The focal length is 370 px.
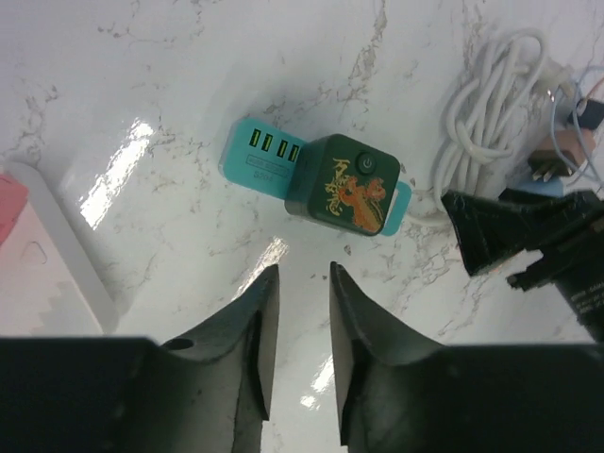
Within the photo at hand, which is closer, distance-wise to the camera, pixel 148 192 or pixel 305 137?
pixel 148 192

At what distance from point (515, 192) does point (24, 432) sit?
1.322 feet

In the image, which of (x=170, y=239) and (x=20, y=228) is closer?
(x=20, y=228)

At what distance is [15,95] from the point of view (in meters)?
0.245

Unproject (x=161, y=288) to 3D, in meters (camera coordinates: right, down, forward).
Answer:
(-0.119, 0.049, 0.302)

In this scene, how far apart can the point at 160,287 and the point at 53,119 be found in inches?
5.68

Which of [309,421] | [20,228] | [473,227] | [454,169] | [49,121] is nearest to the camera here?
[20,228]

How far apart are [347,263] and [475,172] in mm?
148

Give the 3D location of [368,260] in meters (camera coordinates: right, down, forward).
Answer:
(0.059, 0.032, 0.357)

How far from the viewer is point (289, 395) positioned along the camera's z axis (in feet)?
1.187

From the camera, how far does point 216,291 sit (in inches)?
12.48

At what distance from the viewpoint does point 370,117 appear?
1.072 feet

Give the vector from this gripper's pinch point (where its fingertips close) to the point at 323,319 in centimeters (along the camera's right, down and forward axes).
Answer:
(1.7, 6.9, 20.6)

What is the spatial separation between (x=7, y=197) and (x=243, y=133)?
14.7cm

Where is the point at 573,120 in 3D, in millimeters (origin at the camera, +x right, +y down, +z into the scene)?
(268, -108, 369)

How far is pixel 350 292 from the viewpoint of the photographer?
112mm

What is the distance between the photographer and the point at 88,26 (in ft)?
0.819

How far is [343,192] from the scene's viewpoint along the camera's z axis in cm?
23.4

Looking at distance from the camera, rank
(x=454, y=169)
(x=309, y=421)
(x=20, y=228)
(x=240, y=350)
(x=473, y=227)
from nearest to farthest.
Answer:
(x=240, y=350), (x=20, y=228), (x=473, y=227), (x=454, y=169), (x=309, y=421)

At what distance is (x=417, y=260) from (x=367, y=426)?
12.64 inches

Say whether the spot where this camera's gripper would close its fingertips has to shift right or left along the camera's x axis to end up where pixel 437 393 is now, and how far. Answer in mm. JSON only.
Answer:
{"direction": "right", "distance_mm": 16}

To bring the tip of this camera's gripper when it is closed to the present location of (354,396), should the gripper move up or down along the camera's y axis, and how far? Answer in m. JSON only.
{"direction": "down", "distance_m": 0.021}

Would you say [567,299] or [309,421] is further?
[309,421]

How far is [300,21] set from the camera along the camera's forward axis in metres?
0.291

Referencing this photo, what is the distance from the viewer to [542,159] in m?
0.376

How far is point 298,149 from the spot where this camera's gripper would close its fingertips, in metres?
0.155

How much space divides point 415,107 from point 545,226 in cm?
15.7
